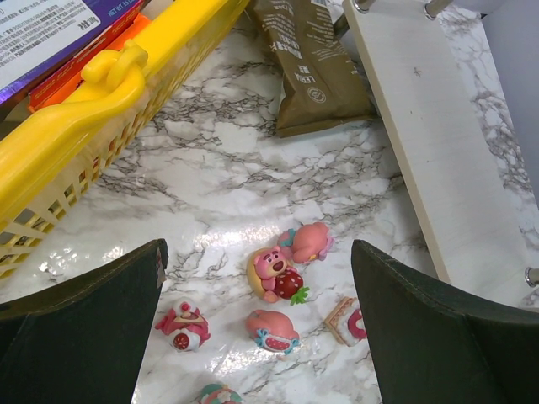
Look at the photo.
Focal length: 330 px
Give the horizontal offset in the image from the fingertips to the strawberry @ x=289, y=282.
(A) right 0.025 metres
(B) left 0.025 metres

A

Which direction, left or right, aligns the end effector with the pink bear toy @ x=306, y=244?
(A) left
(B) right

B

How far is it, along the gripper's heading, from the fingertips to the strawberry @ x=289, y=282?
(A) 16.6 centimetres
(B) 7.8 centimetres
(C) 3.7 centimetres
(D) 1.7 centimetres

B

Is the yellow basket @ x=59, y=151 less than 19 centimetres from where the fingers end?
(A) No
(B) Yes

B

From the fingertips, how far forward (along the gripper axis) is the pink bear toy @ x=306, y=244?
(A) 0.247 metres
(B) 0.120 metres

B

